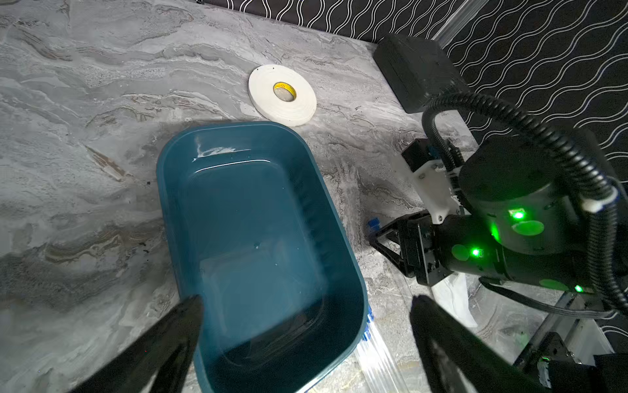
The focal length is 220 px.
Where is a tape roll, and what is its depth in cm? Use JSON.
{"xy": [271, 77], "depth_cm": 38.2}
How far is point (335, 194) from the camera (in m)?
0.351
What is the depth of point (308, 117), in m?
0.377
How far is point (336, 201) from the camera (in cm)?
34.7
